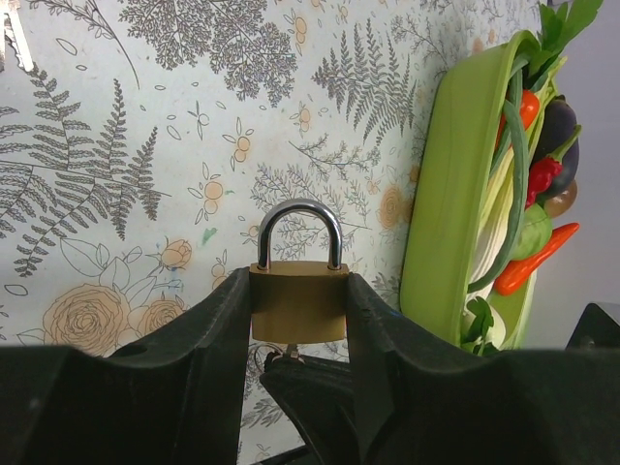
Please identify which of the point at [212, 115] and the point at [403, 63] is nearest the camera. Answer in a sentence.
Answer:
The point at [212, 115] and the point at [403, 63] differ in depth, and the closer of them is the point at [212, 115].
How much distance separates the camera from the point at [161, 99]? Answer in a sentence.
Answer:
The point at [161, 99] is at a depth of 0.198 m.
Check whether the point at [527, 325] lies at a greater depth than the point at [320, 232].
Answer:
yes
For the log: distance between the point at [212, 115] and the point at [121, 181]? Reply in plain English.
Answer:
Straight-line distance, the point at [212, 115] to the point at [121, 181]: 0.066 m.
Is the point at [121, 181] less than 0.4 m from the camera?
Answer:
yes
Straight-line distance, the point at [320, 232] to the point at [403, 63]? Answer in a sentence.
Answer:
The distance separating the point at [320, 232] and the point at [403, 63] is roughly 0.189 m.
